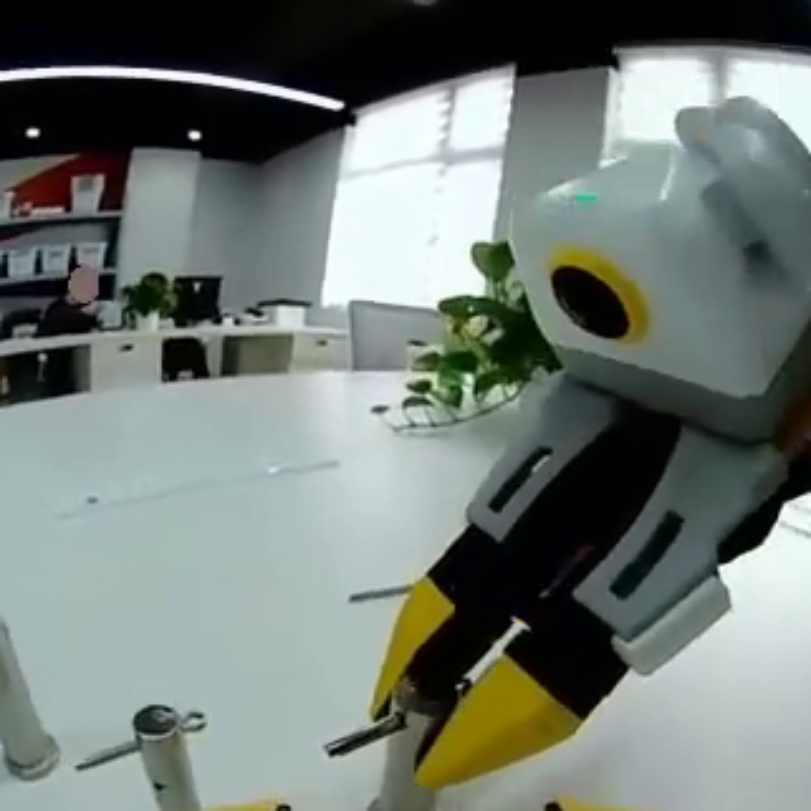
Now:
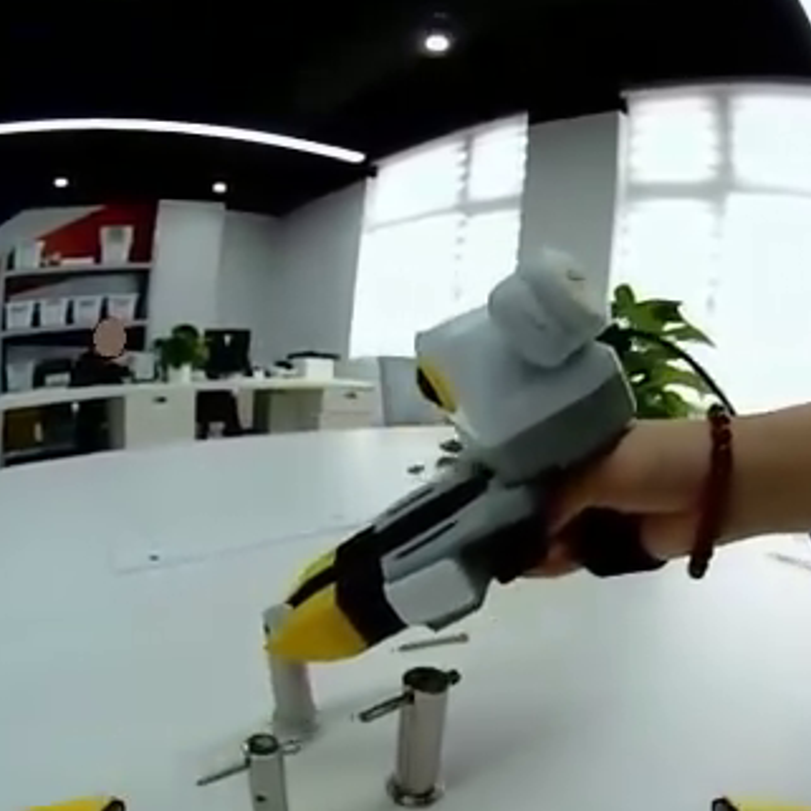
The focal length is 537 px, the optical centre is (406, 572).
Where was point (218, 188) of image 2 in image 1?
[193, 136]
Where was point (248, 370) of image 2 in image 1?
[218, 317]
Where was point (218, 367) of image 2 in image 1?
[187, 315]
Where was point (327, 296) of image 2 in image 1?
[300, 244]
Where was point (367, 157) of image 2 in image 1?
[347, 106]
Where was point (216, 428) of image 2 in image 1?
[183, 375]
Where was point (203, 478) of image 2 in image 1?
[157, 420]
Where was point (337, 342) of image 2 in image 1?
[309, 289]
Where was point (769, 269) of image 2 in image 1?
hidden
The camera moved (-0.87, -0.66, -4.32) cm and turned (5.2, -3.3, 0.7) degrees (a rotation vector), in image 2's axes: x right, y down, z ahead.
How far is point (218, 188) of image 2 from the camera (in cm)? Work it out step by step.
In image 1: (193, 136)
Lens distortion: too large to triangulate
Estimated depth ≈ 444.1 cm
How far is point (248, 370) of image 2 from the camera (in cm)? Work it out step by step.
In image 1: (218, 317)
Lens distortion: too large to triangulate
Estimated depth ≈ 365.3 cm
